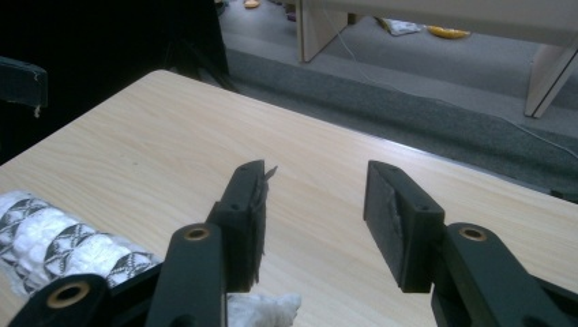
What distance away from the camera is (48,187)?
409 millimetres

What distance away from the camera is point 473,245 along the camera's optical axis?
0.063 meters

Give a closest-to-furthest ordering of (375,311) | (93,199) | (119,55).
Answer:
(375,311)
(93,199)
(119,55)

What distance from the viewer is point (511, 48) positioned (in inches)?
66.50

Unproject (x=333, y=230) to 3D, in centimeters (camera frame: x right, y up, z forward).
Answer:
(5.0, -7.6, 33.3)

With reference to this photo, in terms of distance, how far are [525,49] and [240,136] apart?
1969 mm

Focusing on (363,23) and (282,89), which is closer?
(282,89)

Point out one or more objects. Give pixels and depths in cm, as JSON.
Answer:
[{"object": "cloth", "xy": [62, 245], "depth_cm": 12.1}]

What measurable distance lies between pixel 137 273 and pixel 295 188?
0.283 m

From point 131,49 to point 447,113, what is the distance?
141.7cm

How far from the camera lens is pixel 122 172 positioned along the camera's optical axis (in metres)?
0.419

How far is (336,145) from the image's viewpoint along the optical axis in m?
0.423

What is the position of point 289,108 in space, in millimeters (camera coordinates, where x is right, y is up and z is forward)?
(6, 277, 1495)

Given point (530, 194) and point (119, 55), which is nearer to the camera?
point (530, 194)

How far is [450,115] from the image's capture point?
135.7 centimetres

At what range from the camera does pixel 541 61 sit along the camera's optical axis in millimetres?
1383

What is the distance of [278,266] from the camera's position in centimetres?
31.0

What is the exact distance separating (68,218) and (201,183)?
0.262 m
